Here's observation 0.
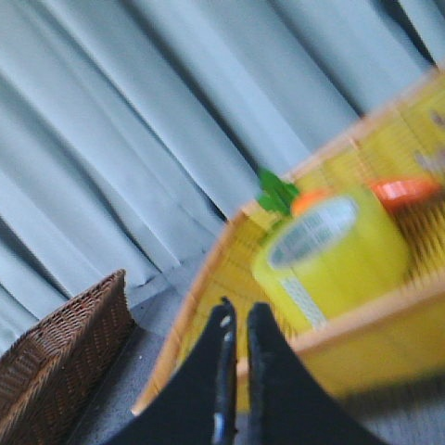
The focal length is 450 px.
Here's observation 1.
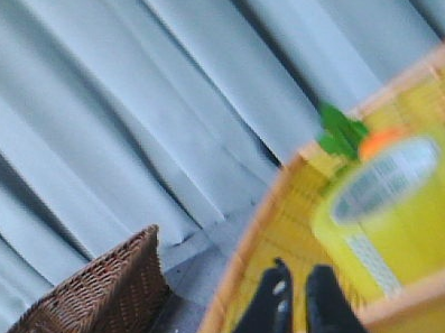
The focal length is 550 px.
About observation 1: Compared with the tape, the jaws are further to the left in the image.
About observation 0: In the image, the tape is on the right.
